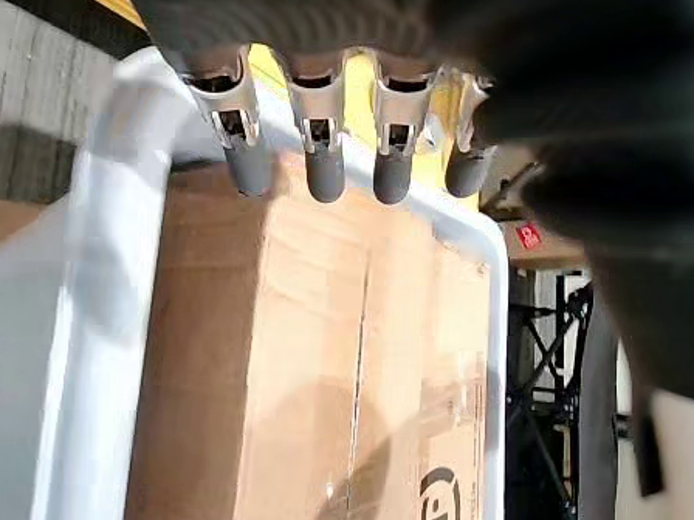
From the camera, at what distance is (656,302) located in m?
0.062

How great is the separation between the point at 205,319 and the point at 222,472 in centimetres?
5.9

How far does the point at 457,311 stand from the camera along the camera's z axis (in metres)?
0.368

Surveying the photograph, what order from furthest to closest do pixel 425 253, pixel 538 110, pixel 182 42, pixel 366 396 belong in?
1. pixel 425 253
2. pixel 366 396
3. pixel 182 42
4. pixel 538 110

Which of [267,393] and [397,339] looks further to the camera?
[397,339]

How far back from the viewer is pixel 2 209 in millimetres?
387

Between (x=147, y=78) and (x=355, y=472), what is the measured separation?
0.637 ft

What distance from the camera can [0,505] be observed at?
0.182 meters

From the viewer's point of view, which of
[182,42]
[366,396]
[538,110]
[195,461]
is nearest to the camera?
[538,110]

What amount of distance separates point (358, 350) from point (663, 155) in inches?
7.55

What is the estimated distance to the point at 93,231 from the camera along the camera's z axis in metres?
0.150

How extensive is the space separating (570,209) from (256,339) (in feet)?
0.451

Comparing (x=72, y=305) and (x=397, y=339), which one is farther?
(x=397, y=339)

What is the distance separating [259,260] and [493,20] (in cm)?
13.9

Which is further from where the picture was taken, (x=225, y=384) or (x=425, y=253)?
(x=425, y=253)

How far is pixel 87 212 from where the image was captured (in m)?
0.150

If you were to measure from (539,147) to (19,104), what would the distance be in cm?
64.7

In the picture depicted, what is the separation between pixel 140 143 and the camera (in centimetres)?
15.8

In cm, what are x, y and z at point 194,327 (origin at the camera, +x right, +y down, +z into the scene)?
(-6.2, 2.8, 19.0)

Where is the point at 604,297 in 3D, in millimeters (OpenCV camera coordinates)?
(39, 6, 70)

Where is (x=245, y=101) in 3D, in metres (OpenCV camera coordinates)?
(-0.024, -0.038, 0.113)

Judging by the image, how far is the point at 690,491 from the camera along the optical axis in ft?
0.227

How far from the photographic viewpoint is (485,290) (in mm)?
421
